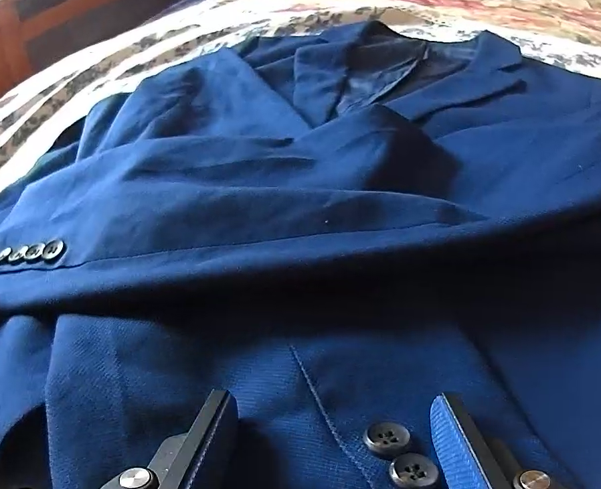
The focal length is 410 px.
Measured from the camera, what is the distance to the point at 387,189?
18.9 cm

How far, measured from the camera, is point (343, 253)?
0.474 feet

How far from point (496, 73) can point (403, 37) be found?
0.493 feet

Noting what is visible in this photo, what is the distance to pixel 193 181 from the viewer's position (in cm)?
20.0

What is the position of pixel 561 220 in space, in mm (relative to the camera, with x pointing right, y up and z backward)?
(104, 13, -143)

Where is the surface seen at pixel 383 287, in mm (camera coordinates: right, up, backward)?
(30, -16, -147)

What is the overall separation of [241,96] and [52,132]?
0.229m

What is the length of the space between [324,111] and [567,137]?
0.544ft

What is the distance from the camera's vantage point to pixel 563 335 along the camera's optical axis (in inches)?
4.92

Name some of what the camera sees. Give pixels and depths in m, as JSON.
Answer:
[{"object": "dark blue suit jacket", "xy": [345, 171], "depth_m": 0.197}]

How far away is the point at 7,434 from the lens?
3.52 inches

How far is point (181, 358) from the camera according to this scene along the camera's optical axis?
0.419 feet

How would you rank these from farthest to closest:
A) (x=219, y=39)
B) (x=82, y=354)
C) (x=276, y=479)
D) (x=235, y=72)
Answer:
(x=219, y=39)
(x=235, y=72)
(x=82, y=354)
(x=276, y=479)

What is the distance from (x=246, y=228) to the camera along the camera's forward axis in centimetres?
16.9

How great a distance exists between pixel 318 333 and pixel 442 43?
0.408 metres

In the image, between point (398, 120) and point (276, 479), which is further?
point (398, 120)

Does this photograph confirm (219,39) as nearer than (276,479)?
No

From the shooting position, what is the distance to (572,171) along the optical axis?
0.560 feet
